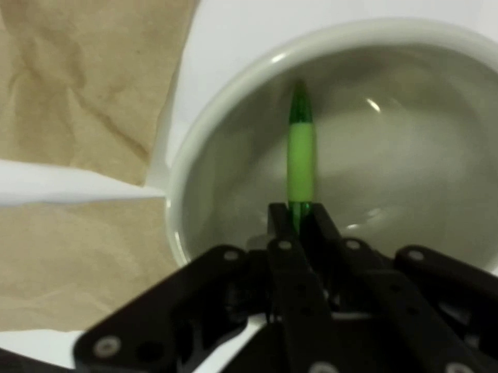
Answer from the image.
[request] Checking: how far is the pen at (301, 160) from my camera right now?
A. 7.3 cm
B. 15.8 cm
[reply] B
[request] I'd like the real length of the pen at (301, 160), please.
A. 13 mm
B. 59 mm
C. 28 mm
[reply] B
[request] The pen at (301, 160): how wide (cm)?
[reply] 1.2 cm.
